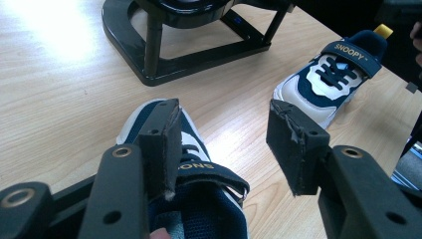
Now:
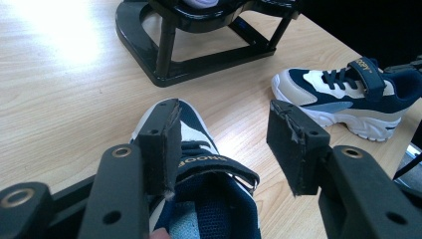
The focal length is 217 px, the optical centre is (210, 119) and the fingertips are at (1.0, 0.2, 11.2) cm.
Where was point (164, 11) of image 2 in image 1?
[149, 6]
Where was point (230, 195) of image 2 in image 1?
[218, 206]
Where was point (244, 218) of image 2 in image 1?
[233, 229]
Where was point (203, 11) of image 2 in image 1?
[191, 5]
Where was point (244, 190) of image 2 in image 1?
[232, 201]
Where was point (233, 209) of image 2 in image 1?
[221, 220]
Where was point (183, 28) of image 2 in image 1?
[171, 24]
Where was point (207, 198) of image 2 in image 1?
[194, 208]
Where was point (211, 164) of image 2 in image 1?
[195, 174]
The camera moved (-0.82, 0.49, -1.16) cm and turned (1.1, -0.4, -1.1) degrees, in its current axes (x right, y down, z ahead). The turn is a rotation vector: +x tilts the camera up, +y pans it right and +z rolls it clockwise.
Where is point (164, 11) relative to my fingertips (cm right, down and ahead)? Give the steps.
Same point in image 1: (149, 6)
Lens distortion: small
Without the rotation = (149, 6) rotated by (-1.1, 0.4, 1.1) degrees = (153, 10)
Disparity in x = 153 − 164 = -11 px
Pixels from centre = 153 − 210 = -57 px
Depth = (focal length × move right − pixels from centre × move ahead) / disparity = (217 × (-0.82) − (-57) × (-1.16)) / (-11) = (-177.94 − 66.12) / (-11) = -244.06 / (-11) = 22.2 cm
Right of the camera ≈ -4.7 cm
Down from the camera ≈ -11.2 cm
From the fingertips = (right, down, depth) − fingertips = (-4.7, -11.2, 22.2) − (1.0, 0.2, 11.2) = (-5.7, -11.4, 11.0) cm
Between the fingers? no
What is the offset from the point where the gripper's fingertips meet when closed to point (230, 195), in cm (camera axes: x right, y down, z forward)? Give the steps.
Same point in image 1: (218, 206)
Lens distortion: small
Without the rotation = (218, 206) rotated by (-1.1, 0.4, 1.1) degrees = (218, 211)
Disparity in y = 211 − 195 = 16 px
Pixels from centre = 211 − 119 = 92 px
Depth = (focal length × move down − pixels from centre × move ahead) / disparity = (217 × 0.49 − 92 × (-1.16)) / 16 = (106.33 − (-106.72)) / 16 = 213.05 / 16 = 13.3 cm
Right of the camera = (x − centre x) × depth / focal length = (230 − 210) × 13.3 / 217 = 1.2 cm
Down from the camera = (y − centre y) × depth / focal length = (195 − 119) × 13.3 / 217 = 4.7 cm
From the fingertips = (right, down, depth) − fingertips = (1.2, 4.7, 13.3) − (1.0, 0.2, 11.2) = (0.2, 4.5, 2.1) cm
Between the fingers? no
